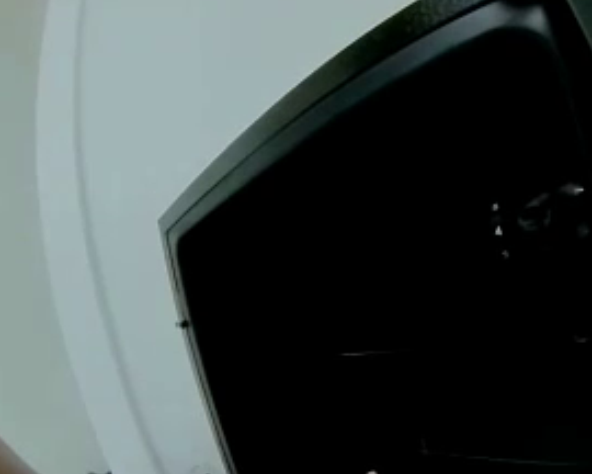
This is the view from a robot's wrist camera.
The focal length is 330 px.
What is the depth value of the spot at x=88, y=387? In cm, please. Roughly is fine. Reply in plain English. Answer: The distance between the lens and the spot at x=88, y=387 is 63 centimeters.
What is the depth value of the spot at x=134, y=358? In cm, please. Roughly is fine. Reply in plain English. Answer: The distance between the lens and the spot at x=134, y=358 is 63 centimeters.
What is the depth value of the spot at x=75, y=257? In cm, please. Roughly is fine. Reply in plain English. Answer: The distance between the lens and the spot at x=75, y=257 is 69 centimeters.
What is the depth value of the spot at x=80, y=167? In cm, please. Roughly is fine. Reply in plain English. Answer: The distance between the lens and the spot at x=80, y=167 is 73 centimeters.
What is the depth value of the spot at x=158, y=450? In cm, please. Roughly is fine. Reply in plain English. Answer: The distance between the lens and the spot at x=158, y=450 is 58 centimeters.
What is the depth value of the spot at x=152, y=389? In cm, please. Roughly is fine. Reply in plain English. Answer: The distance between the lens and the spot at x=152, y=389 is 61 centimeters.
